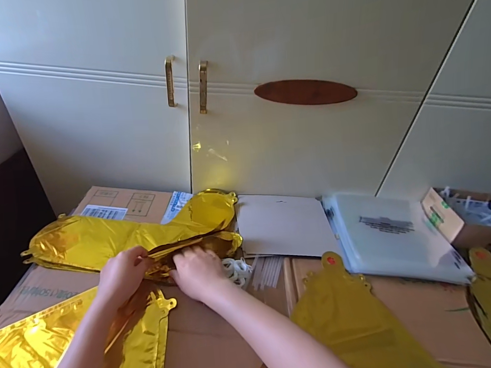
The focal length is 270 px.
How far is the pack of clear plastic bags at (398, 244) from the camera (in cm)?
58.1
